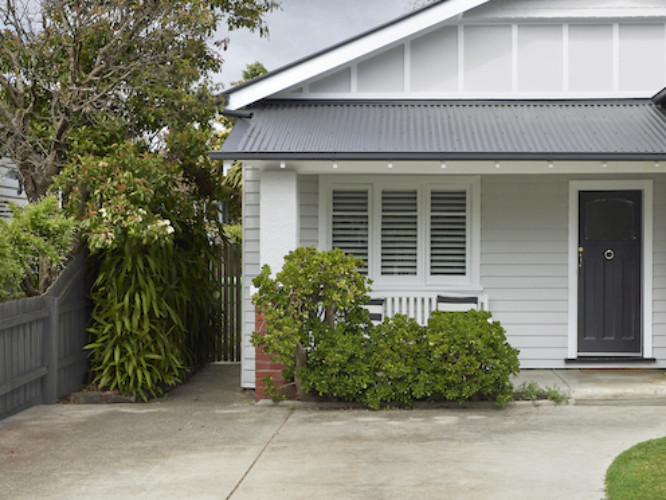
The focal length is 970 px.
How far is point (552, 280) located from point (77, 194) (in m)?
6.08

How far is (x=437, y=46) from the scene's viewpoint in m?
13.0

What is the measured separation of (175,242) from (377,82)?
11.2 ft

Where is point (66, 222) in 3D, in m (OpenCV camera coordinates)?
(-2.57, -0.27, 9.61)

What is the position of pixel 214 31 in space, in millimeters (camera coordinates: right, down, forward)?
(-1850, -3432, 15378)

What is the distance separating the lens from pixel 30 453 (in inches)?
335

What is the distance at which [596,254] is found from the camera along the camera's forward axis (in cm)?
1266

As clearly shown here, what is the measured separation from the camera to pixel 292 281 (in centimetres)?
1047

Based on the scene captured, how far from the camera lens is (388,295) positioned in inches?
493

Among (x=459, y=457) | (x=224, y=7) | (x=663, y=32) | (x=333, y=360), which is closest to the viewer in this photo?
(x=459, y=457)

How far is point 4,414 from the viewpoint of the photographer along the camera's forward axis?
10.1m

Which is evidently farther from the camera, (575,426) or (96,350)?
(96,350)

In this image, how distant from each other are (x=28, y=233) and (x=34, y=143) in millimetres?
3275

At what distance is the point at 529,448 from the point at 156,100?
732 cm

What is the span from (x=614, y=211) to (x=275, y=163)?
182 inches

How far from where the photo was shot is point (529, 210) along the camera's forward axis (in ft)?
41.7

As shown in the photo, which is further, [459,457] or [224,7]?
[224,7]

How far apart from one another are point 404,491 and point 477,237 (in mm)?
6231

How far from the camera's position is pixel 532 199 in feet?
41.7

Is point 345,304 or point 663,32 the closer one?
point 345,304

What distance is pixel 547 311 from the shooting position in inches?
502

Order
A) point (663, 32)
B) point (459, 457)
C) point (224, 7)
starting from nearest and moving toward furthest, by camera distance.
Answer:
point (459, 457), point (663, 32), point (224, 7)

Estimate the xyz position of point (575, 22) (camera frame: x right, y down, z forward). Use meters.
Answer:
(3.25, -3.05, 12.81)
